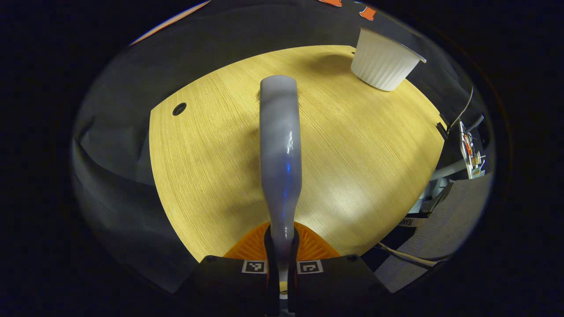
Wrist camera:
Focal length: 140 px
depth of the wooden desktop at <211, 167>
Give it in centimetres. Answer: about 19.5 centimetres
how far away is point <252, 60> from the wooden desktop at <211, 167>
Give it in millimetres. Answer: about 321 millimetres
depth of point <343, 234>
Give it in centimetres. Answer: about 16.8 centimetres
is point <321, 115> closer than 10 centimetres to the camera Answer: no
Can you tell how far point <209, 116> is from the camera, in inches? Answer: about 8.8 inches
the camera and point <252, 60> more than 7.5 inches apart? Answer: yes
